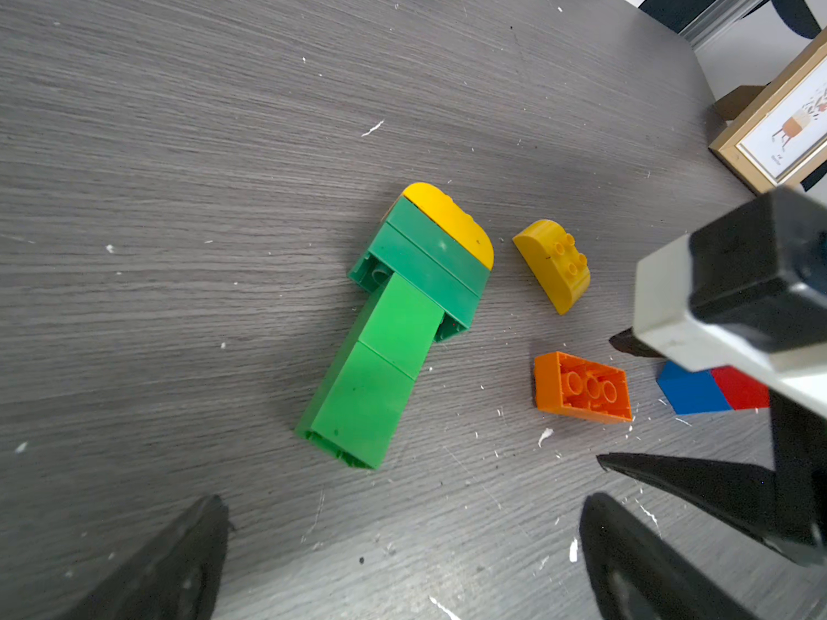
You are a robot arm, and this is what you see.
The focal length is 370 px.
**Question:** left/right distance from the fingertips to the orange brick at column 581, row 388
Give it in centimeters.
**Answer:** 11.3 right

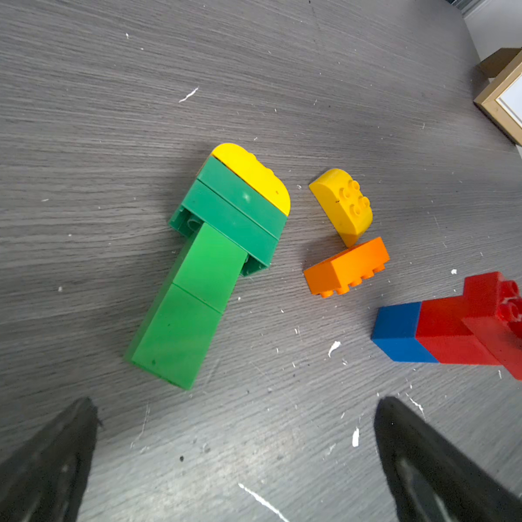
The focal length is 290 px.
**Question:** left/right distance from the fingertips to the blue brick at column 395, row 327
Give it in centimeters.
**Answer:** 13.1 right

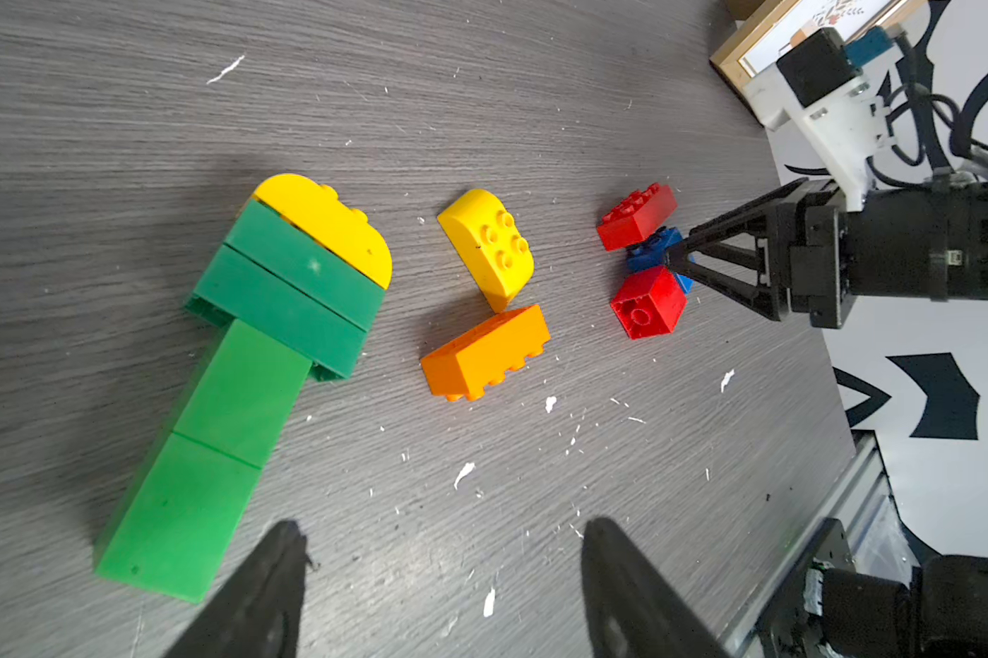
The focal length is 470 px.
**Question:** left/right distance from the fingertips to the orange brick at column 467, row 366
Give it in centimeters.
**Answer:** 1.5 right

